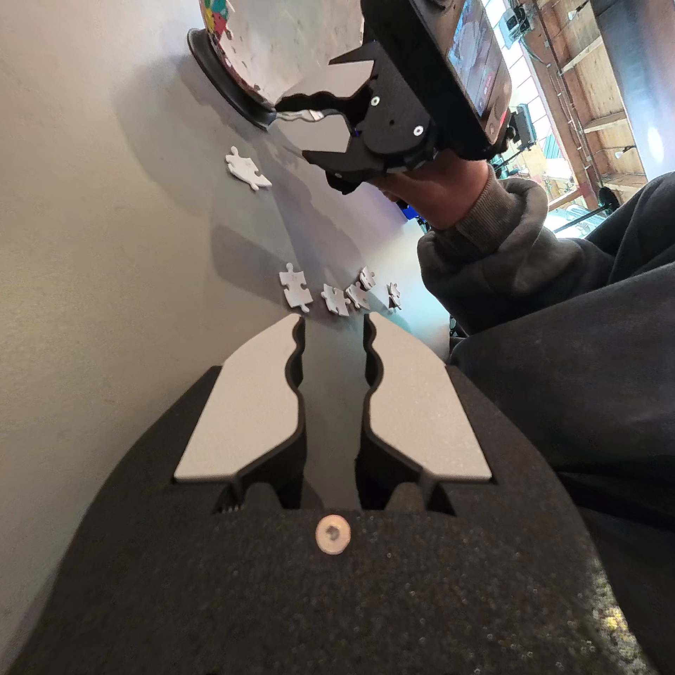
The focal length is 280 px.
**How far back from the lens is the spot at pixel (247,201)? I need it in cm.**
20.9

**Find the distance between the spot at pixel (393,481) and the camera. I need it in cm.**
7.0

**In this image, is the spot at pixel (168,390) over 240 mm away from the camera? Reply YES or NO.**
NO

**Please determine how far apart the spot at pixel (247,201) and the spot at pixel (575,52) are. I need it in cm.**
769.9

